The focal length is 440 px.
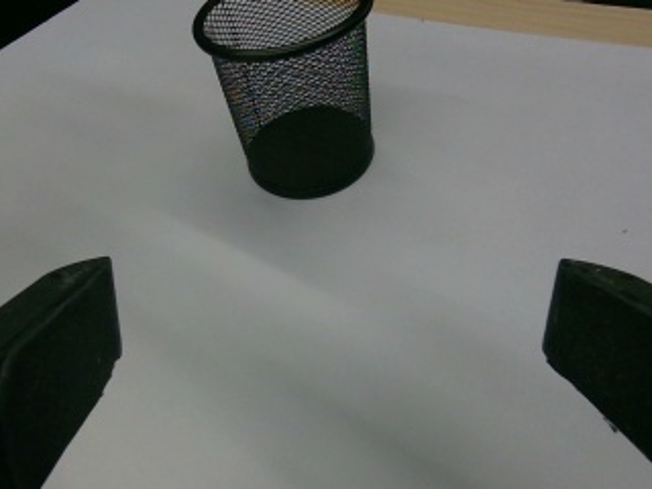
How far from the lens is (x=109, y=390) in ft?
0.687

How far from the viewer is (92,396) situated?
0.073 meters

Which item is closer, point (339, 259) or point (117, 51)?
point (339, 259)

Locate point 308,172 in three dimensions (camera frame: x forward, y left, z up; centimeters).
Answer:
(25.3, 1.0, 4.1)

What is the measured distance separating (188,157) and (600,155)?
25.6cm

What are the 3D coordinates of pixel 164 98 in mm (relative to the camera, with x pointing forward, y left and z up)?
(353, 133, 120)

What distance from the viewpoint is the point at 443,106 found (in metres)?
0.304

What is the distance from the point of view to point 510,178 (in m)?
0.260

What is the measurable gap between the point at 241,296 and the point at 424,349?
0.316ft

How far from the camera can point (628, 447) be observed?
175 millimetres

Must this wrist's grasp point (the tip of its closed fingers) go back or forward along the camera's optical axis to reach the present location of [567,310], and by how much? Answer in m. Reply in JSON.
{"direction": "back", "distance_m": 0.026}

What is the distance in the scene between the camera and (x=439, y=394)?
0.193 metres

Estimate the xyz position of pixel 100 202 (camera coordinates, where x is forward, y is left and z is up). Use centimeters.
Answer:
(28.9, 15.3, 2.8)

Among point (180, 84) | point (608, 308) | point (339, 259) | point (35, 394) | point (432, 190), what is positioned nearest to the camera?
point (35, 394)

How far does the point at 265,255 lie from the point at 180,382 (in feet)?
0.264

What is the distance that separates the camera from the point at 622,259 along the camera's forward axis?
0.222 metres

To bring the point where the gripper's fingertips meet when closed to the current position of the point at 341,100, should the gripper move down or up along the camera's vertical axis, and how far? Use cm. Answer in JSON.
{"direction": "up", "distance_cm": 7.9}

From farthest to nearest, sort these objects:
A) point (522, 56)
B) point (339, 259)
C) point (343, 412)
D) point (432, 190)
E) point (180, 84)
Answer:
point (180, 84)
point (522, 56)
point (432, 190)
point (339, 259)
point (343, 412)

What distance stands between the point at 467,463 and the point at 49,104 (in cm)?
41.4

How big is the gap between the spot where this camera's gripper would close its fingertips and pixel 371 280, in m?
0.121

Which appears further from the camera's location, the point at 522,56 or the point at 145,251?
the point at 522,56

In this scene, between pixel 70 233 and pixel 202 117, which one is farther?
pixel 202 117

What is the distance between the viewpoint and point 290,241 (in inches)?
9.91

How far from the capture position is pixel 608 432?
0.179m

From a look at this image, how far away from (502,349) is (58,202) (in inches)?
11.44

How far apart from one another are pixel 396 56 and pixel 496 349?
241 millimetres

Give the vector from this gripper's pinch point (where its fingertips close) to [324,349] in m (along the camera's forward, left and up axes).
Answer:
(0.098, 0.001, -0.043)
